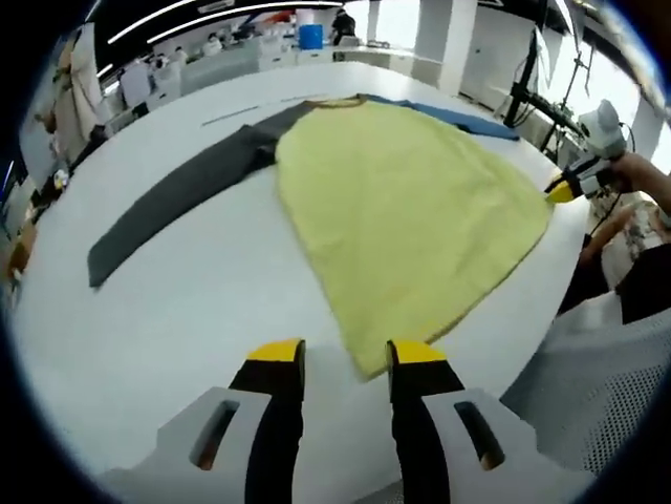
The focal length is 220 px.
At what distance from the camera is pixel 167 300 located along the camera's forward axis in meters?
0.140

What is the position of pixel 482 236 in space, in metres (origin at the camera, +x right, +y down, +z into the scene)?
(0.134, -0.010, 0.186)

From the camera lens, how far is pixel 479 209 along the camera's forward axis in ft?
0.686

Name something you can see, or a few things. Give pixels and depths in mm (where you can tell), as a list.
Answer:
- grey mesh chair [598, 378]
- blue bin [310, 36]
- white table [157, 305]: 136 mm

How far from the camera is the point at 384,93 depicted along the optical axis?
45.4 cm

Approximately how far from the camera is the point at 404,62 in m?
2.233

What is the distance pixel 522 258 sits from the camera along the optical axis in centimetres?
17.5

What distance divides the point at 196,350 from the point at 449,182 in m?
0.296

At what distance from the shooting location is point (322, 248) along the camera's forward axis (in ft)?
0.571

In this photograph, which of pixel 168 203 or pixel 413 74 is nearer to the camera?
pixel 168 203

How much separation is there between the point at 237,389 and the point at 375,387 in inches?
3.43

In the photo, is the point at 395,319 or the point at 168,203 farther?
the point at 168,203

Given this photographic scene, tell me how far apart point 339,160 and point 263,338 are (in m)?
0.202

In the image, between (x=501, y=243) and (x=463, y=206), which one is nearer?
(x=501, y=243)

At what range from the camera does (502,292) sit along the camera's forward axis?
0.506 feet

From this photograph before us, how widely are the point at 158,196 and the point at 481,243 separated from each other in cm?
38.1

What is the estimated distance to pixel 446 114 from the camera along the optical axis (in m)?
0.394

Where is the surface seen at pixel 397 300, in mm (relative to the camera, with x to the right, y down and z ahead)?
(37, 37, 149)
